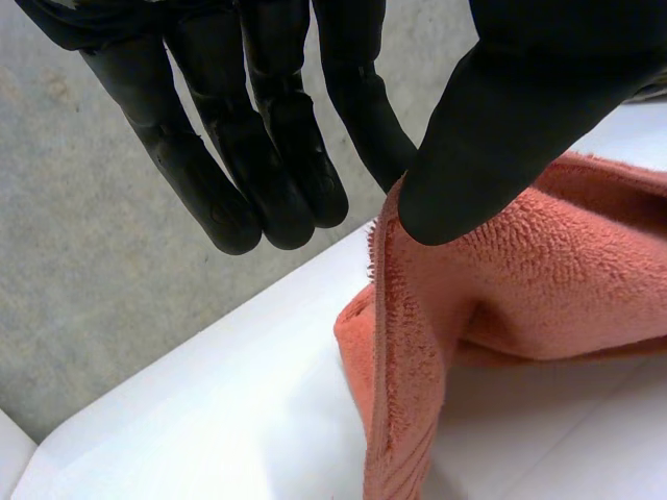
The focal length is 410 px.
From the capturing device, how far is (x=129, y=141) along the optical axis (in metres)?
0.562

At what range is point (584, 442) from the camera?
22.1cm

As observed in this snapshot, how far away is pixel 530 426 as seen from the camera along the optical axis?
0.788ft

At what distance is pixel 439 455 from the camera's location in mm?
248

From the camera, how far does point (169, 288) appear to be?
0.634 meters

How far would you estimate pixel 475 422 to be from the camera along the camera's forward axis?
0.843 ft

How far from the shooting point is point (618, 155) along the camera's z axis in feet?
1.558

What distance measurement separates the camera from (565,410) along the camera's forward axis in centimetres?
24.0
